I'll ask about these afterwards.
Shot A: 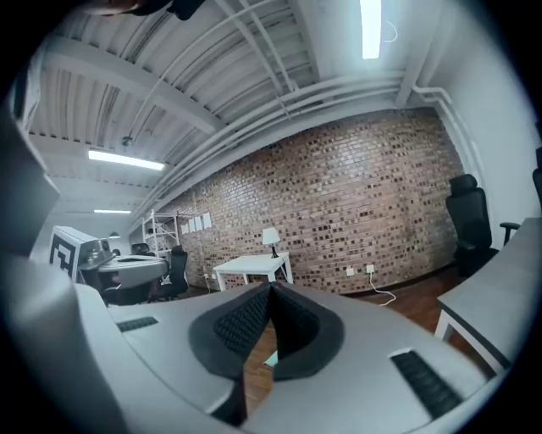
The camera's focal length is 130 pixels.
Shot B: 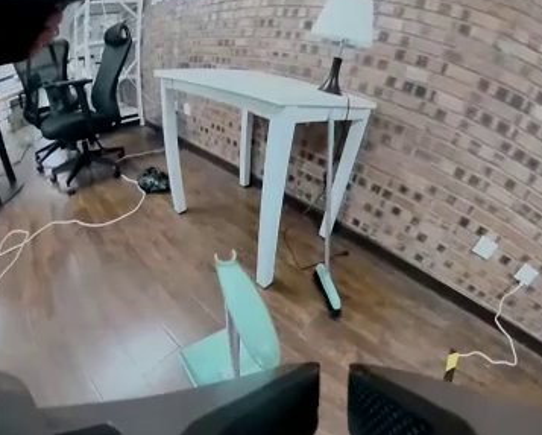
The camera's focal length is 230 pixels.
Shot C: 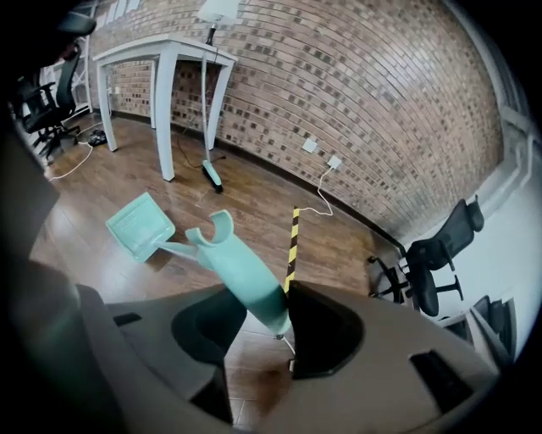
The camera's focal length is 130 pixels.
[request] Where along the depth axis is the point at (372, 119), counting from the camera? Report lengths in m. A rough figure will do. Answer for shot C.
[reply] 0.6m
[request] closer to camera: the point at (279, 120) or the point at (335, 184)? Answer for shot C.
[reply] The point at (279, 120)
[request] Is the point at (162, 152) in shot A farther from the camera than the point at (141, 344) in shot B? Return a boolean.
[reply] True
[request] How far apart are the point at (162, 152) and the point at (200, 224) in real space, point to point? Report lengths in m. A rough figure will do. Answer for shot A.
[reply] 1.7m
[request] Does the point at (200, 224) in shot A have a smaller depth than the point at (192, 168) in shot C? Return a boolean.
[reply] False
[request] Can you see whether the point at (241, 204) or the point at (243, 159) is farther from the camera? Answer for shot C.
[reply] The point at (243, 159)
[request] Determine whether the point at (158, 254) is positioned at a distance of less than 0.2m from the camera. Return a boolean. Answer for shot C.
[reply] False
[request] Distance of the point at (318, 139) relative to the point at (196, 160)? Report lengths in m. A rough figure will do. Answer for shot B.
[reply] 1.2m
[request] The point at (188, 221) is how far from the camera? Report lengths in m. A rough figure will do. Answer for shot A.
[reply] 2.6m
